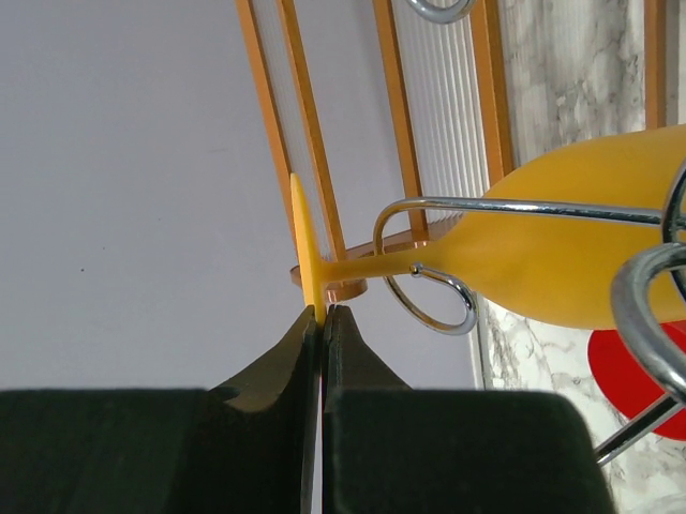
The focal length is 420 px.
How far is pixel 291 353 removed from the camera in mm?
97

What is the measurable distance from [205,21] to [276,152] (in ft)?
0.632

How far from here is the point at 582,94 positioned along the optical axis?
0.412m

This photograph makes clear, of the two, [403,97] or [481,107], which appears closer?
[481,107]

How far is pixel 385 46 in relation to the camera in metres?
0.410

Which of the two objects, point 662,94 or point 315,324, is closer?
point 315,324

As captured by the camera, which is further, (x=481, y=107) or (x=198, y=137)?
(x=198, y=137)

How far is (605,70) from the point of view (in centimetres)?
38.7

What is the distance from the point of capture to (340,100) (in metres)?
0.516

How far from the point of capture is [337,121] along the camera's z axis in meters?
0.521

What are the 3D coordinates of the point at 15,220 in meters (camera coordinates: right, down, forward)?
(-0.325, -0.042, 0.407)

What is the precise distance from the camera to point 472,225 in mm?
159

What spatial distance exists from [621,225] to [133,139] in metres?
0.452

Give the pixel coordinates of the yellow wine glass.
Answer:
[568,252]

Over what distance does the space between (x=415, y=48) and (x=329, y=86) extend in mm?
119

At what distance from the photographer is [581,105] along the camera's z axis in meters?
0.416

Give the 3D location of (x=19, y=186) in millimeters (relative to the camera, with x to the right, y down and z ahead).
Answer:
(-318, -74, 403)

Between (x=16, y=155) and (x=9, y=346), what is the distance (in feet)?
0.629
